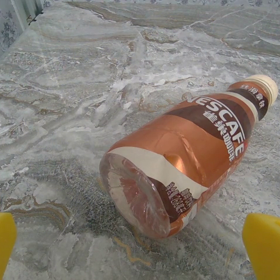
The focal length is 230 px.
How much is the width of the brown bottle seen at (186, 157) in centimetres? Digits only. 5.3
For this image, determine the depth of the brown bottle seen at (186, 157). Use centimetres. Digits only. 11.3
